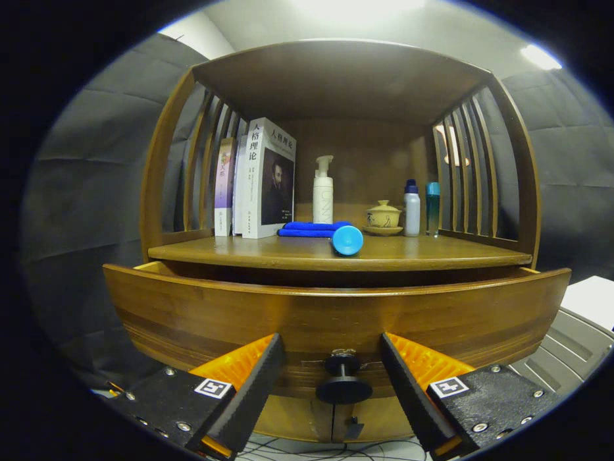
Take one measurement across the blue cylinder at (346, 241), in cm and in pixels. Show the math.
Real size ~ 3.4 cm
Edge pixels: (331, 241), (363, 241)
Apparent size = 363 - 331 = 32 px
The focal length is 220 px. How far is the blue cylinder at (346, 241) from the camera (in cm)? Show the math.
Depth = focal length * real size / apparent size = 220 * 3.4 / 32 = 23.4 cm
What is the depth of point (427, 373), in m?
0.083
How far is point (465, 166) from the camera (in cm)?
37.9
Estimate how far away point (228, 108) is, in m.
0.365
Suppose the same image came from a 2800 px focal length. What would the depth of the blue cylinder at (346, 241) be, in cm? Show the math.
Depth = focal length * real size / apparent size = 2800 * 3.4 / 32 = 297.5 cm
